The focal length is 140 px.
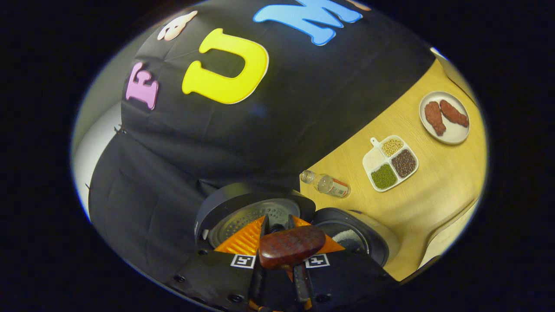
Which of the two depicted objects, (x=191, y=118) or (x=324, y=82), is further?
(x=191, y=118)

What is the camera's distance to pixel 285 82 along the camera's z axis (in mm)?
387

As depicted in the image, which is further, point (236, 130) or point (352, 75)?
point (236, 130)

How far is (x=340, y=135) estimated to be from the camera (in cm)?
53.1

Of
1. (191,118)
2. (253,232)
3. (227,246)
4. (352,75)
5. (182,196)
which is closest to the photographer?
(227,246)

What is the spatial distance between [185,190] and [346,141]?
93.3 cm

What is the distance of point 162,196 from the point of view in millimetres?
651

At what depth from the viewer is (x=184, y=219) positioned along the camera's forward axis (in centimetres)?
69.4

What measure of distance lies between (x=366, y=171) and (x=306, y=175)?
214 millimetres

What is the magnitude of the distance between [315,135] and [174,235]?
1060 mm

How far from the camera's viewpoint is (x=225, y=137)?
0.563 metres

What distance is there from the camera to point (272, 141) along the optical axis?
576 millimetres

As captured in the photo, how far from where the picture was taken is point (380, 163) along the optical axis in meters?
0.340

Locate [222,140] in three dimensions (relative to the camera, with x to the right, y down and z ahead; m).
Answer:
(-0.246, -0.098, 0.572)

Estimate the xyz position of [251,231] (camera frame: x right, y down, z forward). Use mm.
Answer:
(-22, 67, 99)

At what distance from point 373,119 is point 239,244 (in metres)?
0.588

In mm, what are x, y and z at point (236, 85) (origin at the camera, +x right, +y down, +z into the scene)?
(-142, -284, 392)

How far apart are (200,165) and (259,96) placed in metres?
0.505

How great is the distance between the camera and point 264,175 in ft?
2.282

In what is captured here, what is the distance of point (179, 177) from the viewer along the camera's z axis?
27.23 inches

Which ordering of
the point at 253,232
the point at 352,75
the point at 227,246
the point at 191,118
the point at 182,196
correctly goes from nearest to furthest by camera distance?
the point at 227,246 < the point at 253,232 < the point at 352,75 < the point at 191,118 < the point at 182,196

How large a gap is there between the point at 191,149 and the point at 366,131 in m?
0.797
